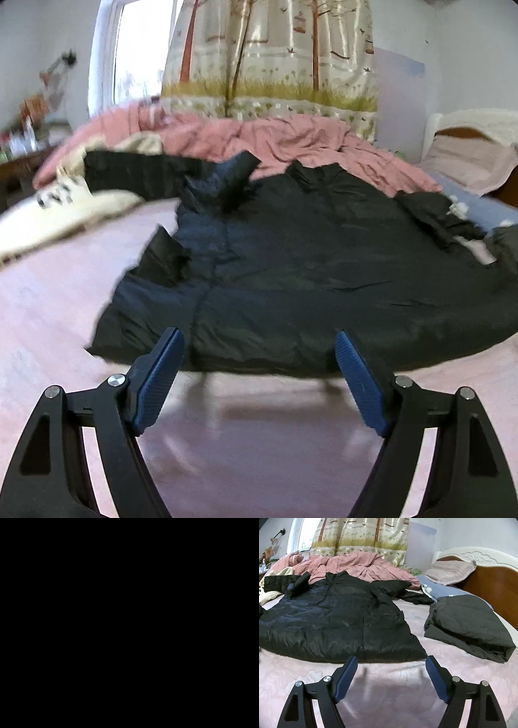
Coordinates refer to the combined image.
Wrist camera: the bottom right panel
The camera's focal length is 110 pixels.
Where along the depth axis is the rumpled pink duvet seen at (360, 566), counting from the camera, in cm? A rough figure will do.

Approximately 68 cm.

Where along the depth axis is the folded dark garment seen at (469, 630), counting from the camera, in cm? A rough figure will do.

Approximately 21 cm.

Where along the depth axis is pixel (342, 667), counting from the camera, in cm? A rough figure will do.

Approximately 8 cm.

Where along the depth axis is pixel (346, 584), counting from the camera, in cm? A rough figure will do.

Approximately 44 cm.

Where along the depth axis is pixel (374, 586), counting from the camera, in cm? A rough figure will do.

Approximately 43 cm.

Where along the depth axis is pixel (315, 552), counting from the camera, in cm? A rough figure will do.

Approximately 87 cm.

